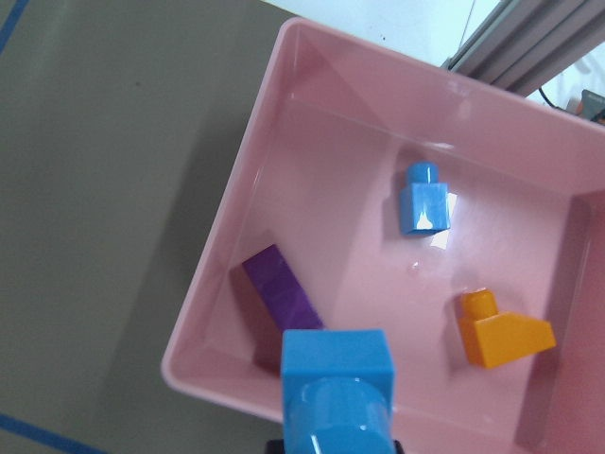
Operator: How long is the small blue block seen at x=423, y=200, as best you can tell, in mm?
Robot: About 62 millimetres, I think.
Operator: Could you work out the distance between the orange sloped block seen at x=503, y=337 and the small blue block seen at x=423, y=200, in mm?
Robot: About 126 millimetres, straight-line.
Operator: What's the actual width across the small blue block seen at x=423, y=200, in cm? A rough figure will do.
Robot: Just about 4 centimetres.
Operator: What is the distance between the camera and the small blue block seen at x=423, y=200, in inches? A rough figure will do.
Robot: Around 14 inches.
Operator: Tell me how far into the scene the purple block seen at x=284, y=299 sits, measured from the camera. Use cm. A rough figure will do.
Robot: Its depth is about 35 centimetres.
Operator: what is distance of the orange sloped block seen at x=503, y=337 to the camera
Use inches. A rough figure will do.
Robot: 14 inches.
